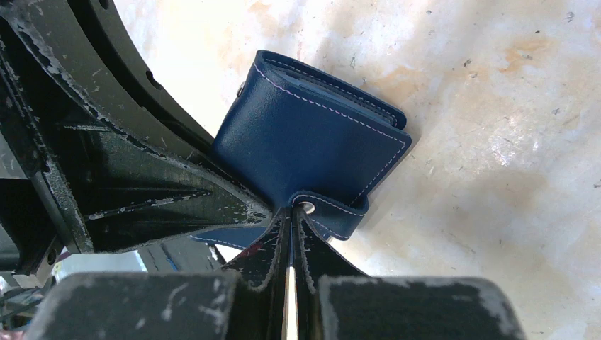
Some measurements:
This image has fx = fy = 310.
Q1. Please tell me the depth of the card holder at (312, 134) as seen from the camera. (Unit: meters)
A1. approx. 0.124 meters

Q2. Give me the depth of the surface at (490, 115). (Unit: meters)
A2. approx. 0.117 meters

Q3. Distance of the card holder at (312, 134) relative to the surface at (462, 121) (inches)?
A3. approx. 2.4 inches

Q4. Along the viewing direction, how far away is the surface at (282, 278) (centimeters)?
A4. approx. 7.8 centimeters

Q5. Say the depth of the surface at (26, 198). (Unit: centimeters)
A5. approx. 10.3 centimeters

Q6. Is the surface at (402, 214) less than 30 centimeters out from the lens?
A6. yes

